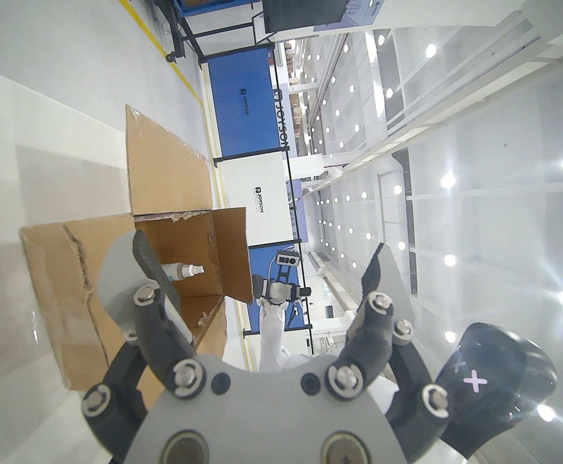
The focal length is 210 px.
- What's the distance from my viewpoint to the box seen at (175, 212)? No need to be exact. Tell me briefly.
- The box seen at (175, 212) sits 13 inches from the camera.
- What's the distance from my viewpoint to the spot at (412, 33)? No need to be exact. Tell me briefly.
- The spot at (412, 33) sits 135 inches from the camera.
- What's the distance from my viewpoint to the spot at (89, 375)? No need to be exact. Tell me briefly.
- The spot at (89, 375) sits 10 inches from the camera.
- What's the distance from my viewpoint to the spot at (367, 43)? No need to be exact. Tell me briefly.
- The spot at (367, 43) sits 170 inches from the camera.
- What's the distance from my viewpoint to the spot at (158, 300)? No need to be exact. Tell me briefly.
- The spot at (158, 300) sits 3 inches from the camera.
- What's the distance from my viewpoint to the spot at (63, 223)? No need to be exact. Tell me briefly.
- The spot at (63, 223) sits 9 inches from the camera.
- Can you see whether the spot at (335, 143) or the spot at (54, 203) is farther from the camera? Use a full sentence.
- Comparing the spot at (54, 203) and the spot at (335, 143), the more distant object is the spot at (335, 143).
- Between the spot at (54, 203) and the box seen at (175, 212), how far is it? No need to be exact. Use a full sentence.
- The estimated distance from the spot at (54, 203) to the box seen at (175, 212) is 7 inches.
